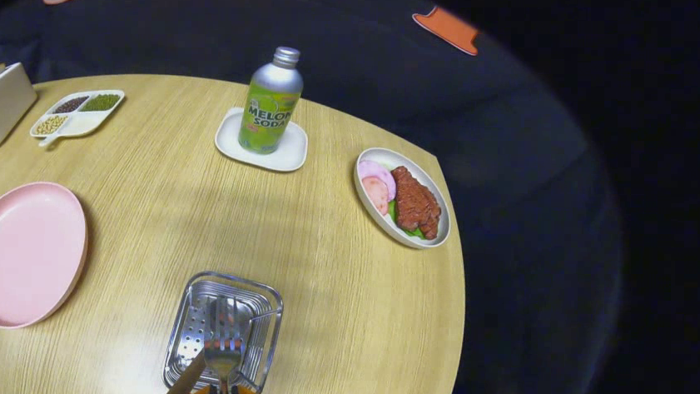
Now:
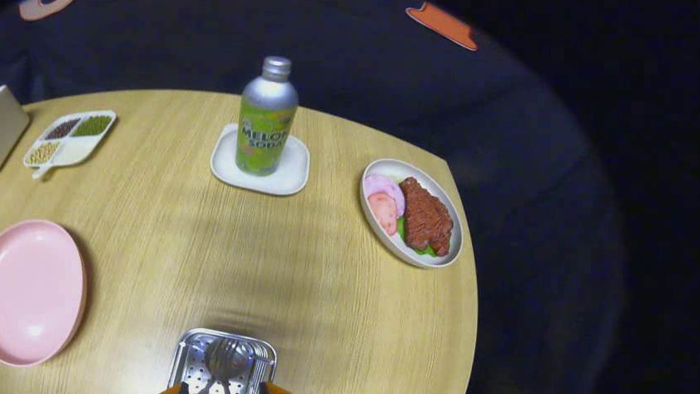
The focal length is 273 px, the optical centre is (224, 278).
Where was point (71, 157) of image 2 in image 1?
[78, 129]
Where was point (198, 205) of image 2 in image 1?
[201, 175]
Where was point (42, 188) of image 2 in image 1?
[46, 157]
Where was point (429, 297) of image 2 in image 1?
[419, 276]
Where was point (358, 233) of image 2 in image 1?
[351, 211]
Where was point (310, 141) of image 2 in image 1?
[308, 128]
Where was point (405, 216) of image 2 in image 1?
[396, 199]
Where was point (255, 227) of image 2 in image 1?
[255, 199]
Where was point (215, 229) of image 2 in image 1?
[216, 197]
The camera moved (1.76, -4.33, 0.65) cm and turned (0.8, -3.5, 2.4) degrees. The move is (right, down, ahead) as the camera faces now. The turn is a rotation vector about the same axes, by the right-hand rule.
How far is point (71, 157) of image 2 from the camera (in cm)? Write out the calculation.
Same point in image 1: (78, 129)
Lens distortion: too large to triangulate
Estimated depth ≈ 34.5 cm
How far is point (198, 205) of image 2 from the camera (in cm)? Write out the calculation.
Same point in image 1: (201, 175)
Lens distortion: too large to triangulate
Estimated depth ≈ 33.8 cm
